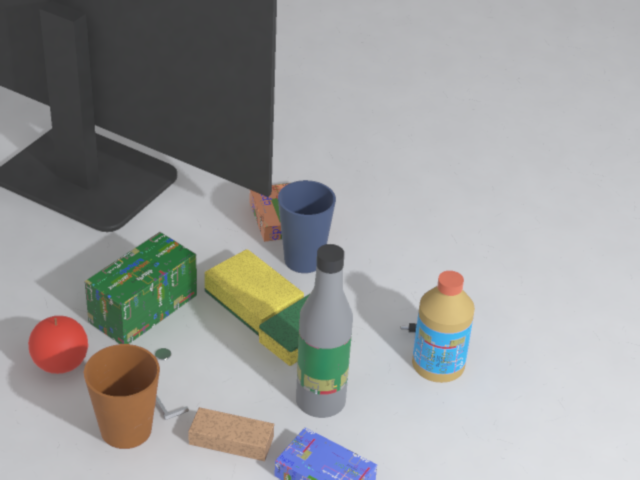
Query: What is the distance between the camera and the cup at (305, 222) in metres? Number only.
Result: 1.67
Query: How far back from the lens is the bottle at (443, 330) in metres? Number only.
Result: 1.55
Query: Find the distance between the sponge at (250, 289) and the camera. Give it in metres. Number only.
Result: 1.66
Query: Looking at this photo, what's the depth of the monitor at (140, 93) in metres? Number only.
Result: 1.71
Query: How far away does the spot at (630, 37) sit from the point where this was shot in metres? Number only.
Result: 2.24
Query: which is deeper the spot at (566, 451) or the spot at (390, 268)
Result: spot at (390, 268)
